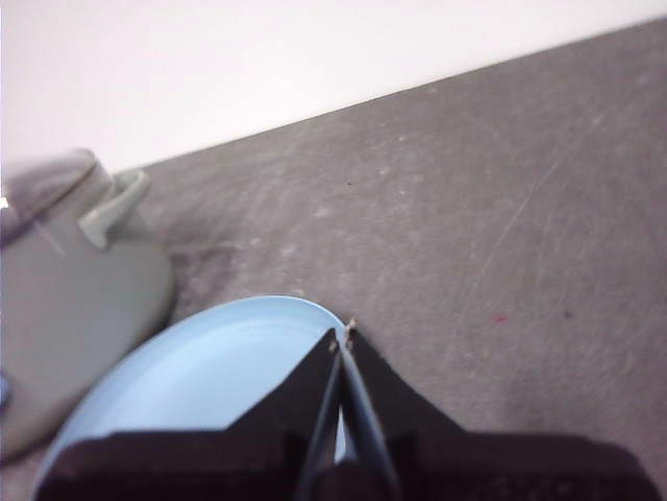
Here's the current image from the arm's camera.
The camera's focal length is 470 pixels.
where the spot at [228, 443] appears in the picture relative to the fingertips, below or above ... Below.
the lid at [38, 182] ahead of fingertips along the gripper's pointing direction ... 31.0 centimeters.
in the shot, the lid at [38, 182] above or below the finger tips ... Above.
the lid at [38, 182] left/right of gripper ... Left.
